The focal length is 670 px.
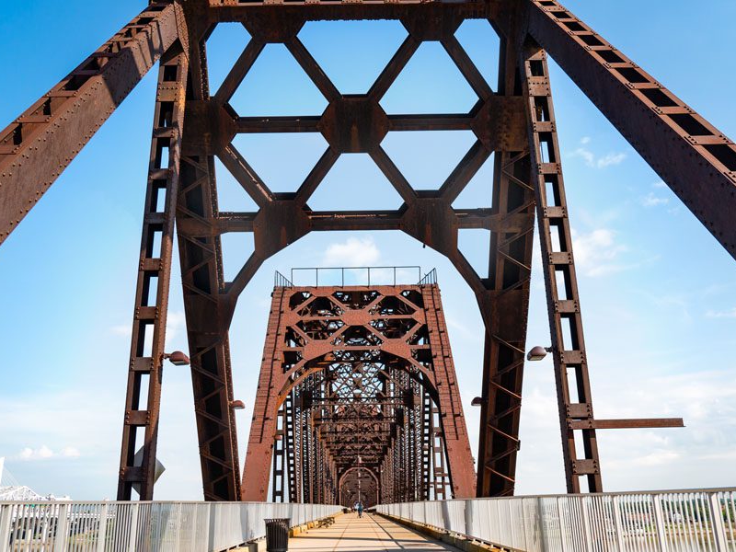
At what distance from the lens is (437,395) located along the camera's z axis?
28404 mm

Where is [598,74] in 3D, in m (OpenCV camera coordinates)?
(3.05, -2.67, 8.85)

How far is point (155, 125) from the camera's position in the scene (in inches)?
470

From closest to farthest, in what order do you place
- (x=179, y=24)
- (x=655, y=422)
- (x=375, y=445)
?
(x=655, y=422) < (x=179, y=24) < (x=375, y=445)

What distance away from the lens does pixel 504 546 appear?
35.9 ft

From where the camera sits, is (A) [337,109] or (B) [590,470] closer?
(B) [590,470]

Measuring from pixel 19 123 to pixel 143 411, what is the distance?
4.49m

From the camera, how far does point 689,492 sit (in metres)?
5.84

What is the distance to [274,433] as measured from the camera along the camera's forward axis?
2529cm

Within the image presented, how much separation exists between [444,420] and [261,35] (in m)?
17.7

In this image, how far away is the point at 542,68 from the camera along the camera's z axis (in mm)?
12556

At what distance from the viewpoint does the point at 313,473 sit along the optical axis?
5149 cm

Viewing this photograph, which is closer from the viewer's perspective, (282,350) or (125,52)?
(125,52)

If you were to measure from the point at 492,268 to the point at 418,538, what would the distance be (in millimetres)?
8667

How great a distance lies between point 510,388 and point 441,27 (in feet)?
28.5

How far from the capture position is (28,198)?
709cm

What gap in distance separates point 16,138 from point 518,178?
10.6 m

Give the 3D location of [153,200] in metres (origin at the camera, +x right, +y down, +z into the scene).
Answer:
(-3.67, -1.30, 11.35)

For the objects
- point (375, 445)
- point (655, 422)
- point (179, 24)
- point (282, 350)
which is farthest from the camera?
point (375, 445)

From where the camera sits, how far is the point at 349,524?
33991mm

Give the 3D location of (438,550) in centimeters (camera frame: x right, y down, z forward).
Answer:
(145, 567, 1376)

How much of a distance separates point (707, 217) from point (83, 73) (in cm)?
781

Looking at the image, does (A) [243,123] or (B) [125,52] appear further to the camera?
(A) [243,123]
